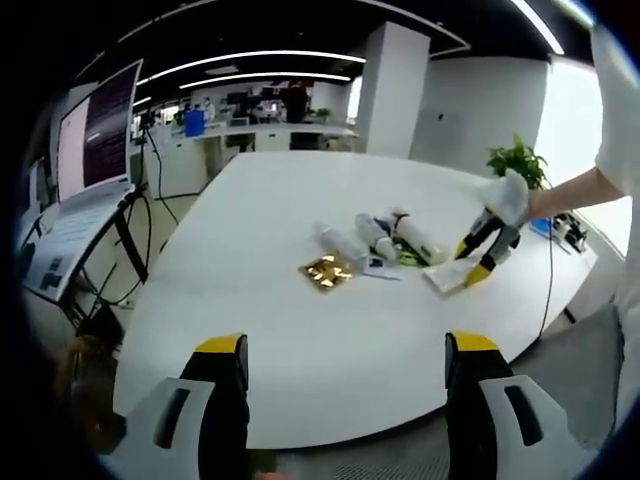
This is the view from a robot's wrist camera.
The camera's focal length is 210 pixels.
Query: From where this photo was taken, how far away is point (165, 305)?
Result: 21.8 cm
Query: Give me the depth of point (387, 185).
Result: 70.7 cm
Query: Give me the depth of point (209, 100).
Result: 344.2 cm
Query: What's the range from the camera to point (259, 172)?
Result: 69.3 cm
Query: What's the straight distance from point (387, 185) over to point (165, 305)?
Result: 70.7 cm
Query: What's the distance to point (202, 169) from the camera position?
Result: 217.3 cm
